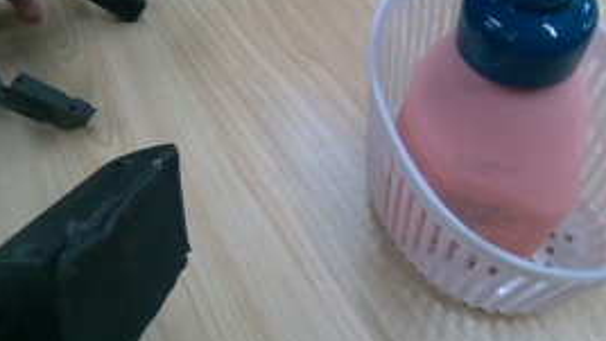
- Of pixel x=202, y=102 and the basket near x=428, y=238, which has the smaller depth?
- The basket near x=428, y=238.
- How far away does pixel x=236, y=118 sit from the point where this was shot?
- 282 millimeters.
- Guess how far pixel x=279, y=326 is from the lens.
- 224 millimeters.
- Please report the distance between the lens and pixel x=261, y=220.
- 250 millimeters.
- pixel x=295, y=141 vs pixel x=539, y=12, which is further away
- Pixel x=295, y=141.
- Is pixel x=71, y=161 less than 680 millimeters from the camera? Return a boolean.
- True
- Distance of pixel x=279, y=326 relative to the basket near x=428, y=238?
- 87 millimeters.
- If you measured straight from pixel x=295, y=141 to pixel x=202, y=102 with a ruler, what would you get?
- 62 millimeters.
